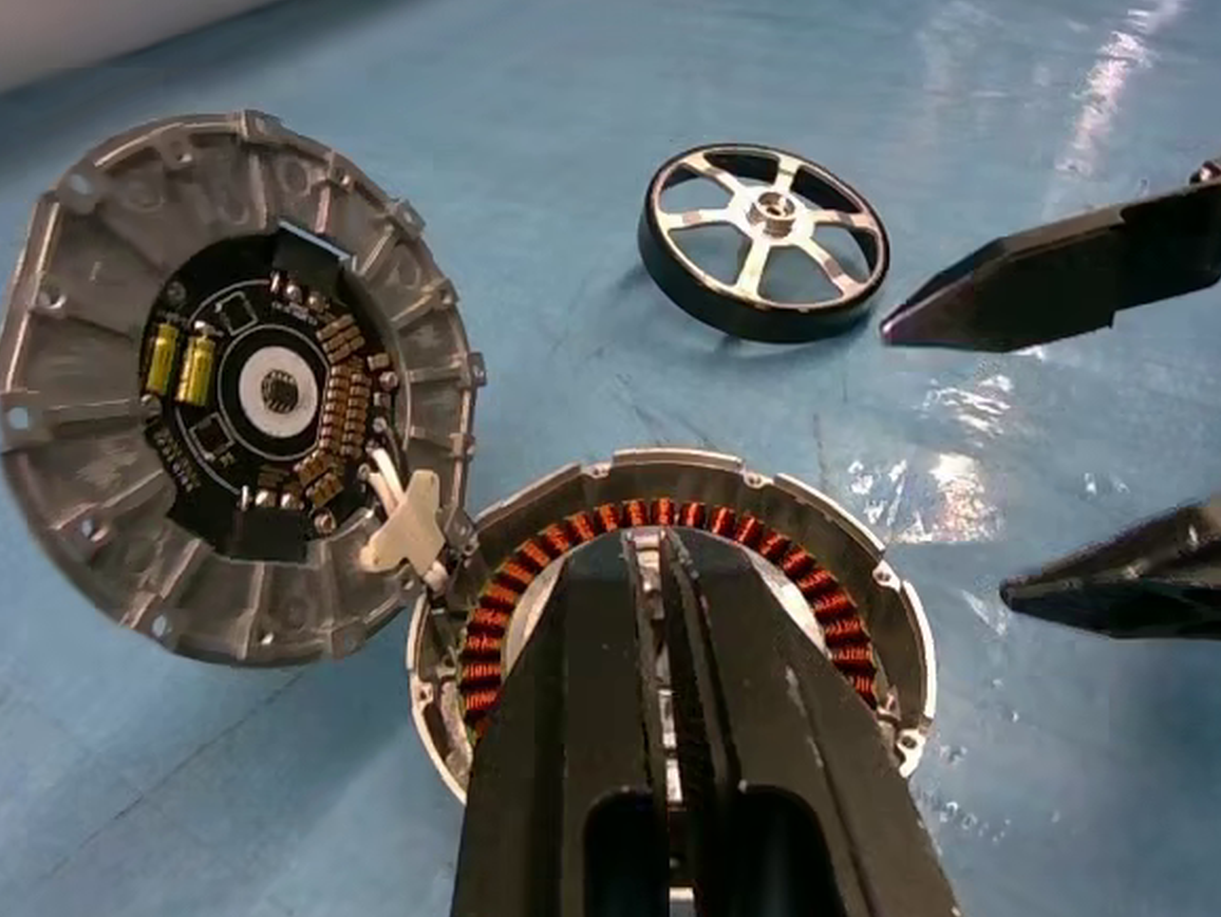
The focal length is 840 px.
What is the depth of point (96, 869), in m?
0.17
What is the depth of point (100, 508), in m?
0.11
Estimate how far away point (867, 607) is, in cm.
16.3
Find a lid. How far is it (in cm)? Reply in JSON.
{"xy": [237, 375], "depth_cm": 13.9}
